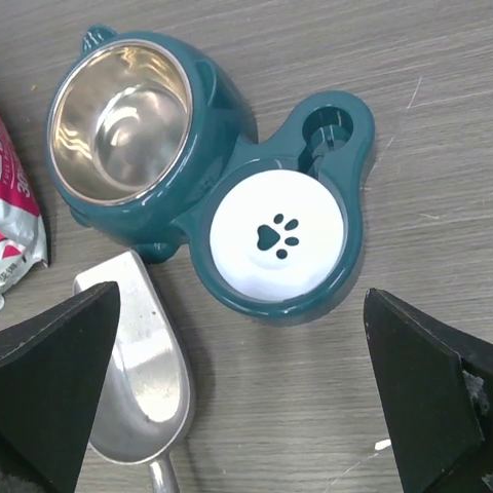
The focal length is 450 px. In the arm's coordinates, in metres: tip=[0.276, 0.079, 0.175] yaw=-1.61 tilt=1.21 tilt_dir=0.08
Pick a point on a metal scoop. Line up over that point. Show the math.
Metal scoop: pixel (145, 411)
Where the gripper would land: (312, 344)
Error right in the image ≈ -0.120 m
Error up in the image ≈ -0.046 m
Image right, in the arm's axes = (cos(yaw), sin(yaw)) = (cos(-1.61), sin(-1.61)) = (-0.039, -0.999)
Image up, in the arm's axes = (-sin(yaw), cos(yaw)) = (0.999, -0.039)
Move = error right · image right + error up · image up = -0.120 · (-0.039, -0.999) + (-0.046) · (0.999, -0.039) = (-0.041, 0.122) m
Goal = tip + move = (0.276, 0.079) + (-0.041, 0.122) = (0.235, 0.201) m
Length of the move = √((-0.041)² + 0.122²) = 0.129 m
Lined up before moving (within 0.02 m)? 0.129 ≥ 0.02, so no
